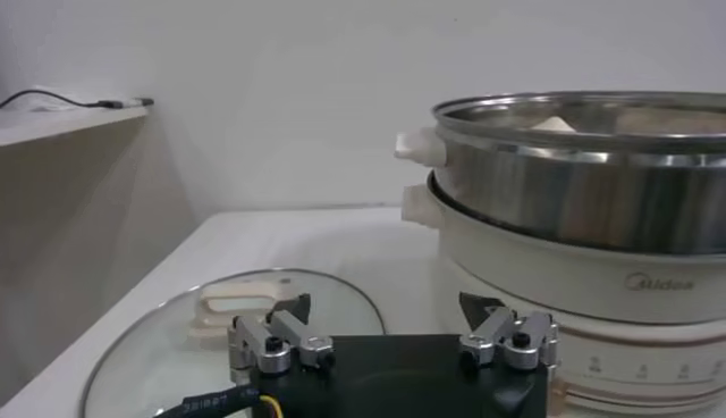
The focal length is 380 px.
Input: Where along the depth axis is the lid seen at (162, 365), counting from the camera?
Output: 14.5 inches.
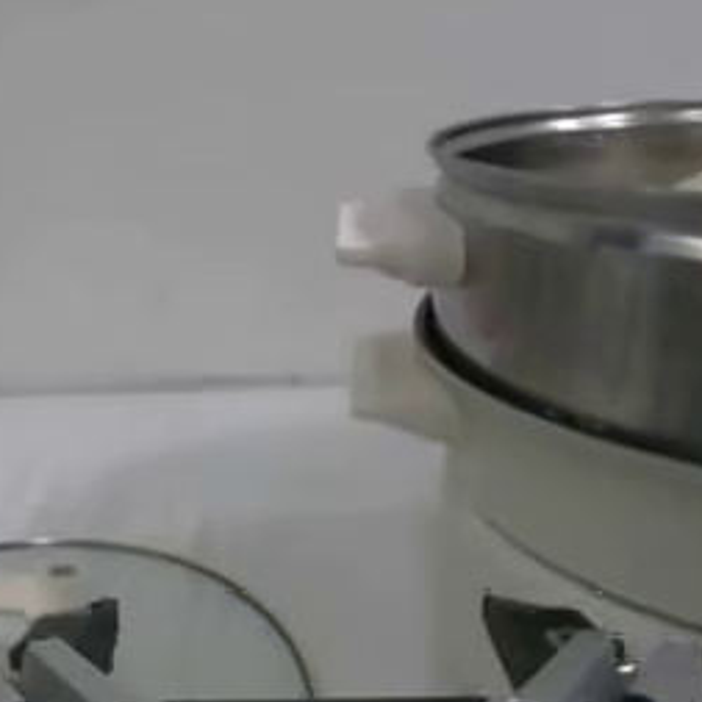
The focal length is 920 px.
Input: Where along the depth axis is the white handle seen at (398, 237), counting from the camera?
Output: 12.7 inches.
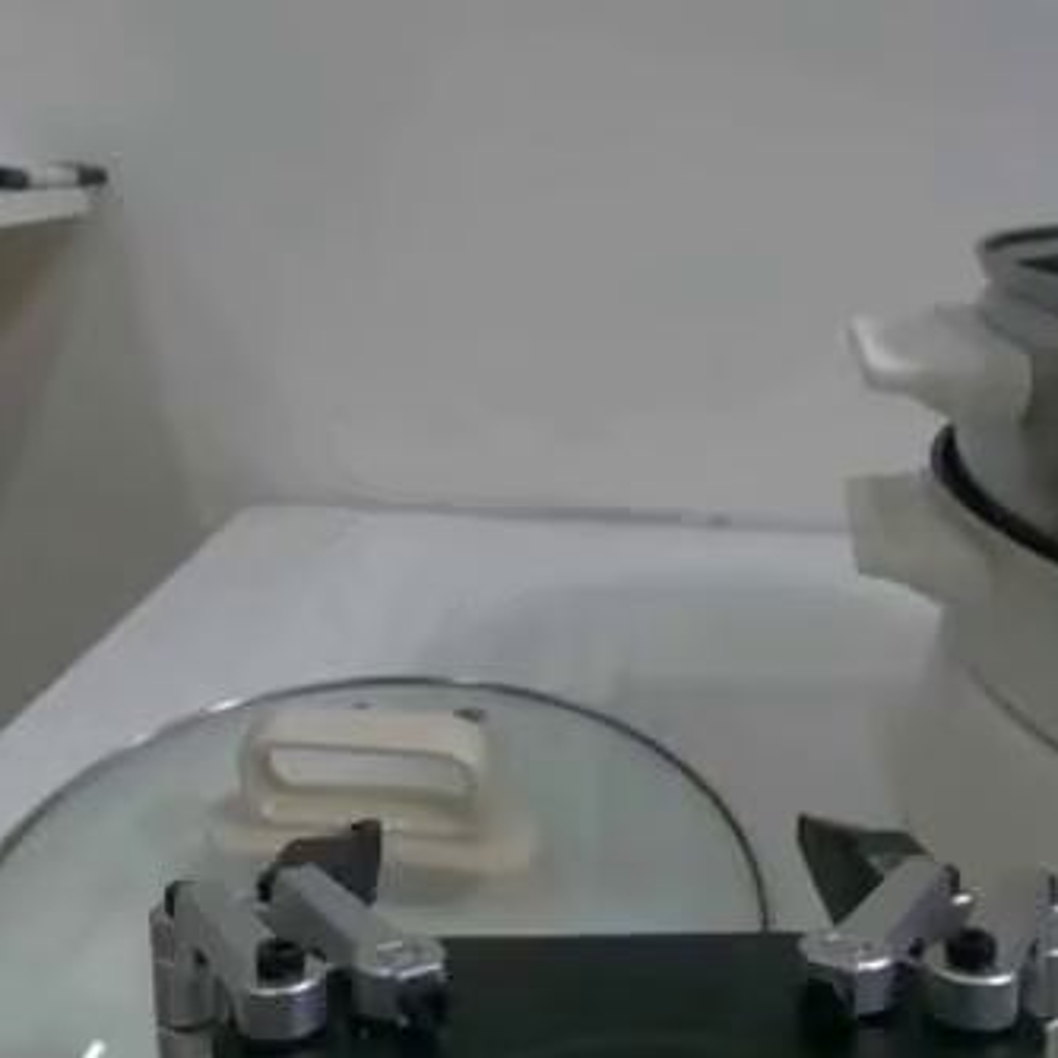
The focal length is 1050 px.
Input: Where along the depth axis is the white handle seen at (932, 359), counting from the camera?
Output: 12.1 inches.
